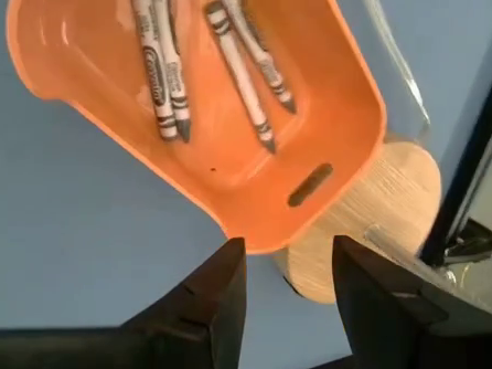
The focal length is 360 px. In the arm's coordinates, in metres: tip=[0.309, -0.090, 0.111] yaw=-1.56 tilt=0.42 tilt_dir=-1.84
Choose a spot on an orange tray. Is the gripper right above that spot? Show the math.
Orange tray: pixel (200, 99)
Going straight down, the gripper lands at: (193, 145)
Error right in the image ≈ 0.005 m
Error up in the image ≈ 0.026 m
Image right, in the arm's axes = (cos(yaw), sin(yaw)) = (cos(-1.56), sin(-1.56)) = (0.011, -1.000)
Image up, in the arm's axes = (-sin(yaw), cos(yaw)) = (1.000, 0.011)
Move = error right × image right + error up × image up = 0.005 × (0.011, -1.000) + 0.026 × (1.000, 0.011) = (0.026, -0.005) m
Goal = tip + move = (0.309, -0.090) + (0.026, -0.005) = (0.335, -0.095) m
Distance to move = √(0.026² + (-0.005)²) = 0.026 m
Lined up (within 0.02 m)? 0.026 ≥ 0.02, so no
